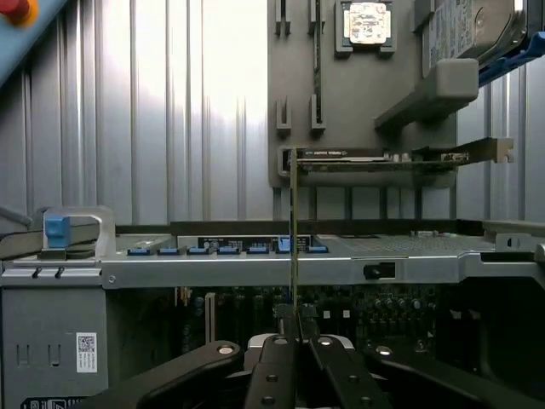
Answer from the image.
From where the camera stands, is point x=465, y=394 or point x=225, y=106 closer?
point x=465, y=394
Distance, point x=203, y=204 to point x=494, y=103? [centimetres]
34.7
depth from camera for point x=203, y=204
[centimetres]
37.2
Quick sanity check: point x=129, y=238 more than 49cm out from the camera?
no
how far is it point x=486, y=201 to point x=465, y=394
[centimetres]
36.3
